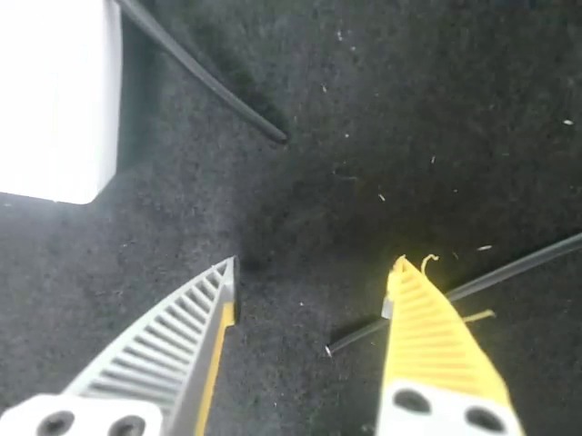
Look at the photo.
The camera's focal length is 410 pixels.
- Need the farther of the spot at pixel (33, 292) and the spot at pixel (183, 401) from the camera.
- the spot at pixel (33, 292)
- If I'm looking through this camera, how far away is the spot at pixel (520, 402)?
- about 6.0 inches
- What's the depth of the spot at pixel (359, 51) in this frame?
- about 4.3 inches
